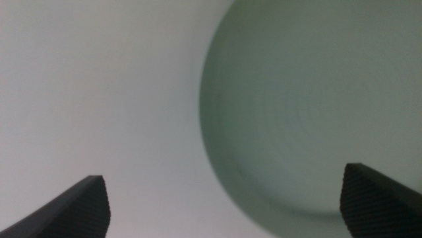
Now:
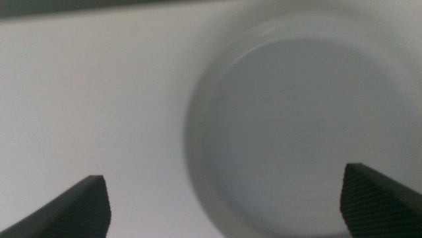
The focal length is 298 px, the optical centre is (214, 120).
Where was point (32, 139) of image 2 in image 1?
out of view
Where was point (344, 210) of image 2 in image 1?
on the gripper
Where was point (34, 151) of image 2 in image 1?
out of view
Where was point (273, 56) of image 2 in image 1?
out of view
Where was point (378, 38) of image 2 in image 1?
out of view
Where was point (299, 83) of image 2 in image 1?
out of view
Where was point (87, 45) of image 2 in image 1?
out of view
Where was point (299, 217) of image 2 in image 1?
out of view
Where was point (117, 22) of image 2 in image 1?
out of view
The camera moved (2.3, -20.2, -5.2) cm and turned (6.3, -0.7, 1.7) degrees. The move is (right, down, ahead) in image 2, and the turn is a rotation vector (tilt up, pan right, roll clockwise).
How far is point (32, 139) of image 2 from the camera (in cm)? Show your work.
Same point in image 1: out of view, so can't triangulate
Depth ≈ 23.6 cm
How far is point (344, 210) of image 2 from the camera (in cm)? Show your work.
Same point in image 1: it moves with the camera, so can't triangulate
Depth ≈ 9.6 cm
